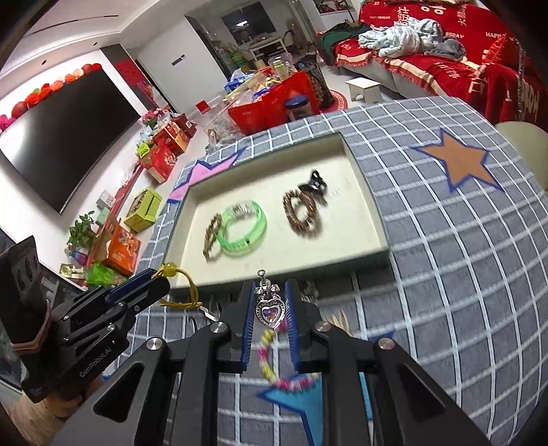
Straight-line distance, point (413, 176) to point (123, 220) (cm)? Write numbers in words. two hundred six centimetres
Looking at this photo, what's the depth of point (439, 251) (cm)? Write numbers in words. sixteen centimetres
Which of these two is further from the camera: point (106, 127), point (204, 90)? point (204, 90)
